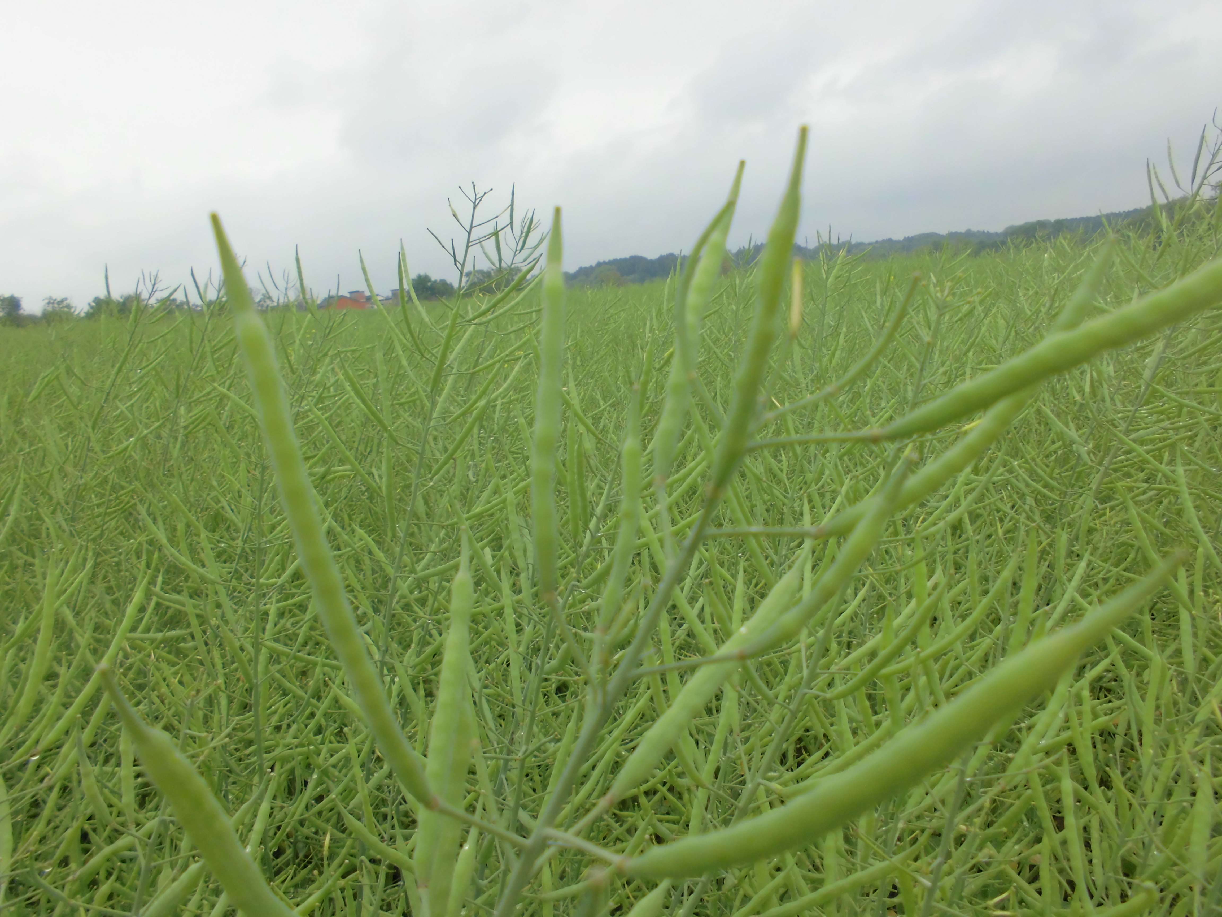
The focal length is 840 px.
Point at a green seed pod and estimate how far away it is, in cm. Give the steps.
Position in the image: (310, 532)
Opposite edges: (213, 214), (423, 801)
Apparent size = √((423 - 213)² + (801 - 214)²) = 623 px
Physical size ≈ 7.0 cm
Depth = focal length × physical size / apparent size = 840 × 7.0 / 623 = 9.4 cm
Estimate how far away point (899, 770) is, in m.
0.082
